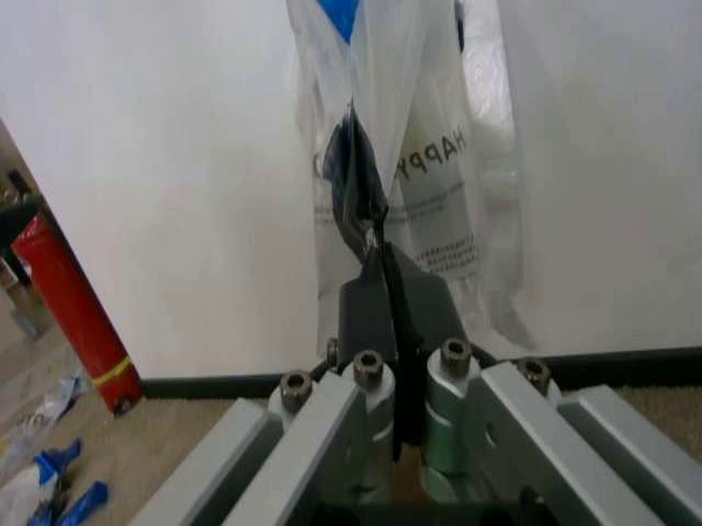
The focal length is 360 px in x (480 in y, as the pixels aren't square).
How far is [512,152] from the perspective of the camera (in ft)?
1.369

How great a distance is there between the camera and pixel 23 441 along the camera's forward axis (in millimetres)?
1002

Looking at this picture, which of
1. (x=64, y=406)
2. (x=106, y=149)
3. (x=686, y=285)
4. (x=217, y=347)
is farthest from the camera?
(x=64, y=406)

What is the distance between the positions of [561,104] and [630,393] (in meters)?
0.341

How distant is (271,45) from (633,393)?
65.5 cm

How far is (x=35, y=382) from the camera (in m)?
1.240

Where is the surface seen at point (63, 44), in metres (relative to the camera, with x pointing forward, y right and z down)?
(0.611, -0.497, -0.291)

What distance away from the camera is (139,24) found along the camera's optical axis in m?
0.557

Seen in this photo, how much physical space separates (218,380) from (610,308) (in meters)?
0.768

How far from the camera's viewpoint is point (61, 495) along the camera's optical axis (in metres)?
0.778

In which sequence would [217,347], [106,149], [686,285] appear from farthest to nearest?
[217,347]
[106,149]
[686,285]

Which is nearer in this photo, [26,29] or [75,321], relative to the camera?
[26,29]

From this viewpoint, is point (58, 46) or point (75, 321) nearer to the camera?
point (58, 46)

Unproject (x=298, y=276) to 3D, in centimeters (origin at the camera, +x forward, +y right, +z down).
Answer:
(64.9, -9.0, 1.3)

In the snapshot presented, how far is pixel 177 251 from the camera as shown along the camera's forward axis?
2.355ft

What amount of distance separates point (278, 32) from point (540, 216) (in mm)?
414

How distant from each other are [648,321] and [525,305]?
16.3 centimetres

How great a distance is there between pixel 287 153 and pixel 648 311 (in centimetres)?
55.5

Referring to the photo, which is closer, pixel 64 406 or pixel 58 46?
pixel 58 46

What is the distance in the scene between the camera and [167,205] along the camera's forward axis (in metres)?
0.680

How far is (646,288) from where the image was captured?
48.7 centimetres

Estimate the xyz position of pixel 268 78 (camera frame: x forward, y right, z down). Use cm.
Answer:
(53.0, -12.0, -21.2)

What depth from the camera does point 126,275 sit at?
0.796 metres
